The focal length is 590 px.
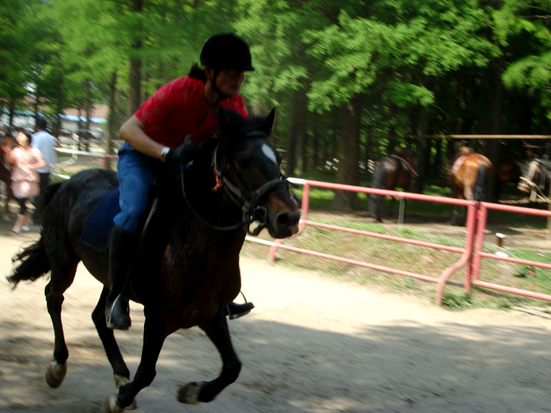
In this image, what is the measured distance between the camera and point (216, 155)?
3.57m

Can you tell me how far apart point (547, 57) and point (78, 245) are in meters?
14.0

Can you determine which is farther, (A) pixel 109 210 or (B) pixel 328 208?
(B) pixel 328 208

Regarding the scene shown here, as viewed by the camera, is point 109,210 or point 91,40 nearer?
point 109,210

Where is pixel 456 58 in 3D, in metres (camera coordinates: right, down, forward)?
(4.42, -3.61, 14.53)

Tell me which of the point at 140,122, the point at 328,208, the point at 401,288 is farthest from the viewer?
the point at 328,208

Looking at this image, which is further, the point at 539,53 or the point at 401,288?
the point at 539,53

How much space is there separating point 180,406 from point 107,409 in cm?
57

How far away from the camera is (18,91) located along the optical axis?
20.6 m

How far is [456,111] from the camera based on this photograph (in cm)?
2003

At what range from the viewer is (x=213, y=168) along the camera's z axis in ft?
12.0

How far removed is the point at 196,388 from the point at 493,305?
17.9 feet

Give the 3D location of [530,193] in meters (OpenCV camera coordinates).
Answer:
(9.07, -0.48, 21.11)

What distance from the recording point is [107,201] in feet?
14.6

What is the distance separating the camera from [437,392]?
502 centimetres

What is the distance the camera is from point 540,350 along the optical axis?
6.44 metres

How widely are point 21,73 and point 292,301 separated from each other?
16137 millimetres

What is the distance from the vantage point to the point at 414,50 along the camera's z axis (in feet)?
47.2

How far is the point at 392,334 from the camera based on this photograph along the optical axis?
22.3 ft

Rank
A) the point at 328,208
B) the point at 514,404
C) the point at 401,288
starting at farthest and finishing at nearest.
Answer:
the point at 328,208 > the point at 401,288 > the point at 514,404

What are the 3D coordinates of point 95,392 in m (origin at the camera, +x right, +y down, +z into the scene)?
(-1.40, 1.44, 4.62)

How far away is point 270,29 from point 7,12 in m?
8.77

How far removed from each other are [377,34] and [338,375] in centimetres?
1076
